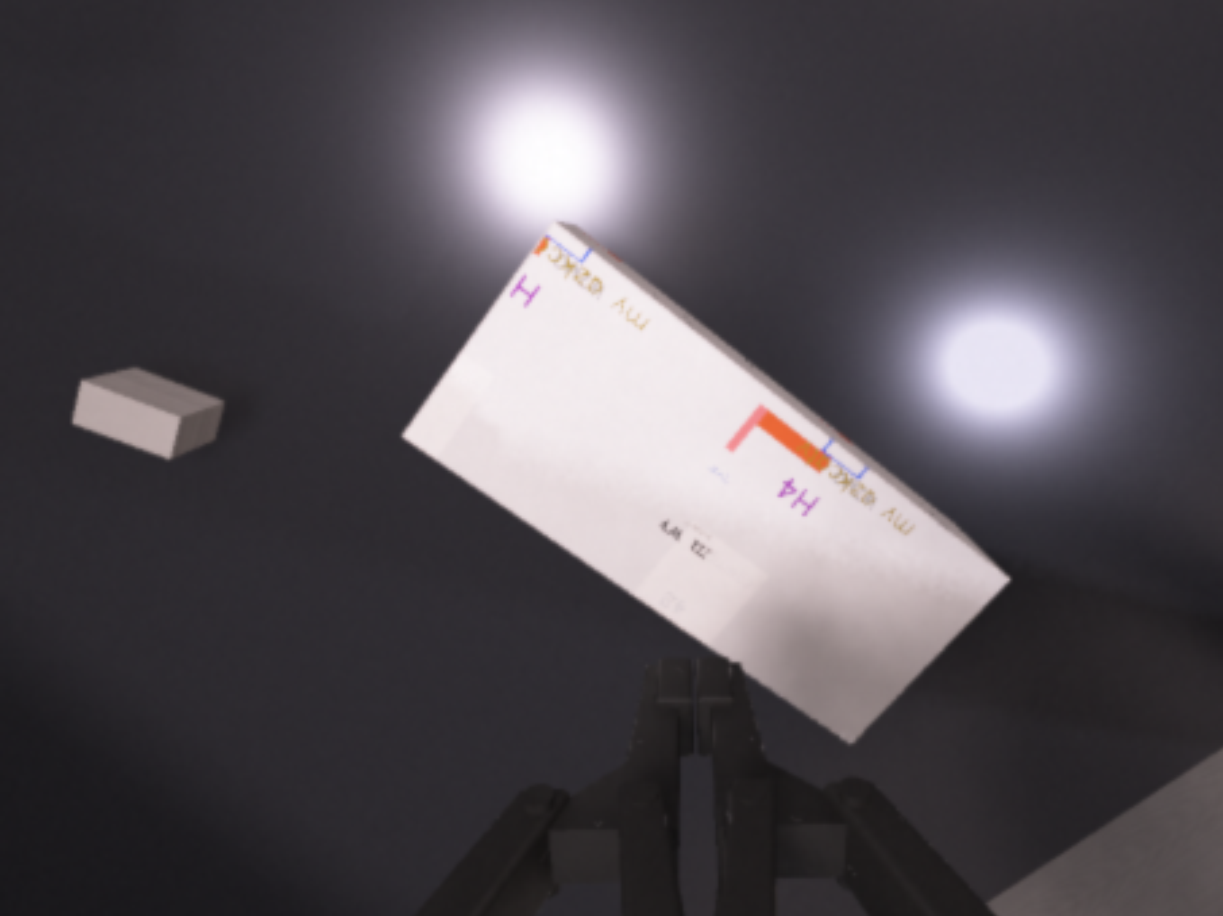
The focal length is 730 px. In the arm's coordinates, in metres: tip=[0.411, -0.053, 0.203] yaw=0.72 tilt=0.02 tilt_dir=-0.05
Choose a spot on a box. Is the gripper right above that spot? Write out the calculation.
Box: at (700, 485)
Where the gripper would land: (684, 489)
Error right in the image ≈ 0.006 m
Error up in the image ≈ 0.002 m
Image right, in the arm's axes = (cos(yaw), sin(yaw)) = (cos(0.72), sin(0.72)) = (0.752, 0.659)
Image up, in the arm's axes = (-sin(yaw), cos(yaw)) = (-0.659, 0.752)
Move = error right · image right + error up · image up = 0.006 · (0.752, 0.659) + 0.002 · (-0.659, 0.752) = (0.003, 0.005) m
Goal = tip + move = (0.411, -0.053) + (0.003, 0.005) = (0.414, -0.048) m
Distance to move = √(0.003² + 0.005²) = 0.006 m
Lined up (within 0.02 m)? 0.006 < 0.02, so yes
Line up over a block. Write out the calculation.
Block: at (147, 412)
Where the gripper would land: (684, 489)
Error right in the image ≈ -0.203 m
Error up in the image ≈ 0.026 m
Image right, in the arm's axes = (cos(yaw), sin(yaw)) = (cos(0.72), sin(0.72)) = (0.752, 0.659)
Image up, in the arm's axes = (-sin(yaw), cos(yaw)) = (-0.659, 0.752)
Move = error right · image right + error up · image up = -0.203 · (0.752, 0.659) + 0.026 · (-0.659, 0.752) = (-0.170, -0.114) m
Goal = tip + move = (0.411, -0.053) + (-0.170, -0.114) = (0.241, -0.167) m
Distance to move = √((-0.170)² + (-0.114)²) = 0.205 m
Lined up before moving (within 0.02 m)? 0.205 ≥ 0.02, so no
